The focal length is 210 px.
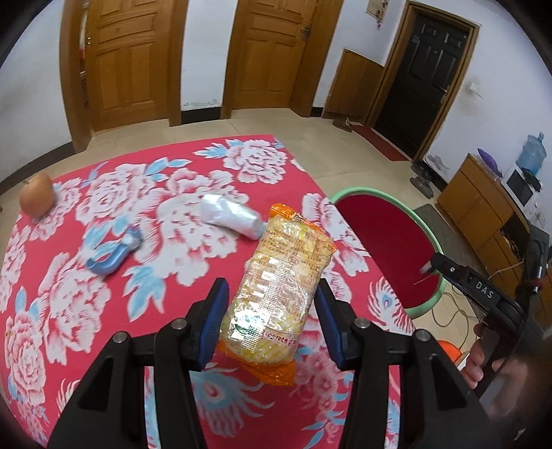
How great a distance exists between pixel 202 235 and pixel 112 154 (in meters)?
1.518

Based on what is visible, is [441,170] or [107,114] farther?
[441,170]

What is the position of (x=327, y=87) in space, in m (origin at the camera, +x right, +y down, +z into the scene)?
(0.577, -1.506, 1.846)

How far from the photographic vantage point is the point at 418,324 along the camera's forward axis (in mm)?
757

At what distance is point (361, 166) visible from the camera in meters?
1.555

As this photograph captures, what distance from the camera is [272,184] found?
303mm

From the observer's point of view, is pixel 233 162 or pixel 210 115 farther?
pixel 210 115

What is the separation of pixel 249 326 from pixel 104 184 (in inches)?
12.30

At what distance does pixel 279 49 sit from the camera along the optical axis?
4.963 ft

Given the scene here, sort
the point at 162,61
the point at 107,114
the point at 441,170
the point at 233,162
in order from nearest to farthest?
1. the point at 233,162
2. the point at 162,61
3. the point at 107,114
4. the point at 441,170

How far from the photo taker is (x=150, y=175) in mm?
272

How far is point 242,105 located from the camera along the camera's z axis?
1.851 metres

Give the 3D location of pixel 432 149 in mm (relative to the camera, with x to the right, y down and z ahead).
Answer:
(1725, -861, 1711)

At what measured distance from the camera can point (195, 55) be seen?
1.097m

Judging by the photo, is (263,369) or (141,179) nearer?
(263,369)

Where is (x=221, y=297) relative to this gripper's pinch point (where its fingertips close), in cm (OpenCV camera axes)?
(-2.6, 0.0, -2.8)

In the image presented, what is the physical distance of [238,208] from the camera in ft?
0.702

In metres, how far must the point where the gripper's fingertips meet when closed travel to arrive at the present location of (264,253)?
0.026

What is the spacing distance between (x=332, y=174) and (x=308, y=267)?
1383 millimetres

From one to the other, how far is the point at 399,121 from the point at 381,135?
1.100 feet

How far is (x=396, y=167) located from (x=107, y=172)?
2157 millimetres

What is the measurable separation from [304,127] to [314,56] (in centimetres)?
80.3

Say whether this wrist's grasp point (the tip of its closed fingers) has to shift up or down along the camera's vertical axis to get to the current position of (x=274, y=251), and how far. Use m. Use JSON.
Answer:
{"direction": "up", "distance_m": 0.022}

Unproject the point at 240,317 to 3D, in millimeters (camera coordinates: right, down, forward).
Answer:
(-16, 43, 96)

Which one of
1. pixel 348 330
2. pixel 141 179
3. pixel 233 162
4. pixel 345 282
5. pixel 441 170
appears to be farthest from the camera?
pixel 441 170

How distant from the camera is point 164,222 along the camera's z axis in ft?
0.737

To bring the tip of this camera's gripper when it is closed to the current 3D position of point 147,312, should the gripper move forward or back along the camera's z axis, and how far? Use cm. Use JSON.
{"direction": "forward", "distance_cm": 2.8}
